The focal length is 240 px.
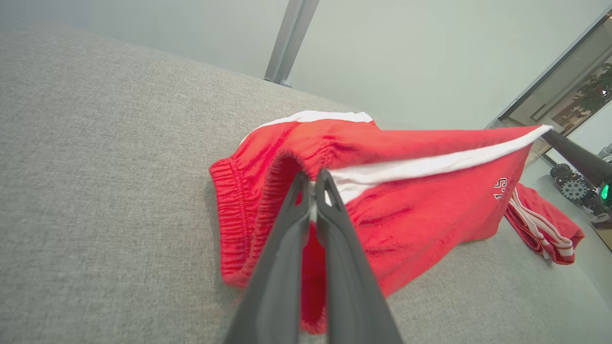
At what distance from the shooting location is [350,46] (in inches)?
24.57

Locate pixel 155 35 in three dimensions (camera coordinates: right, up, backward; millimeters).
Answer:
(-322, 277, -487)

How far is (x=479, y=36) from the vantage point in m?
0.671

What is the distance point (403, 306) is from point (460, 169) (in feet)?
0.384

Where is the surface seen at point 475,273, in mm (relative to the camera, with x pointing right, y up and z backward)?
(180, -115, -240)

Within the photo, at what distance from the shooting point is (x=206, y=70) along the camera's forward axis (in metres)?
0.286

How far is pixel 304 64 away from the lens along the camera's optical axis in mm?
635

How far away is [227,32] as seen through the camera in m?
0.524

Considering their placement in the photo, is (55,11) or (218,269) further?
(55,11)

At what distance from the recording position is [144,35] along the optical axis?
18.93 inches

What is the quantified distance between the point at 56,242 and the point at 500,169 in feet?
1.082

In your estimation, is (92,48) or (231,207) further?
(92,48)

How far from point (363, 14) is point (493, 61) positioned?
0.501 metres

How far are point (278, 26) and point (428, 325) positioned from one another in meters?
0.602

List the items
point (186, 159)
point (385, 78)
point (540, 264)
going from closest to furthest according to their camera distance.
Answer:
point (186, 159), point (540, 264), point (385, 78)

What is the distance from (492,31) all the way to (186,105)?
872 mm

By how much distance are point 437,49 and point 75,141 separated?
0.830 meters

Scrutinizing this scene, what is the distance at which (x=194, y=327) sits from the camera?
0.380ft

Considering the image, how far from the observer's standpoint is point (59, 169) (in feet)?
0.441

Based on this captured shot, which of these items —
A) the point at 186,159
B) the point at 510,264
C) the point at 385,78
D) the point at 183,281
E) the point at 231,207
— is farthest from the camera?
the point at 385,78

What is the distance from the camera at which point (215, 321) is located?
0.397 ft

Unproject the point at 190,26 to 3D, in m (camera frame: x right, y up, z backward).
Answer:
(-0.249, 0.298, -0.494)

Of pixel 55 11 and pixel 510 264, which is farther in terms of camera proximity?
pixel 55 11
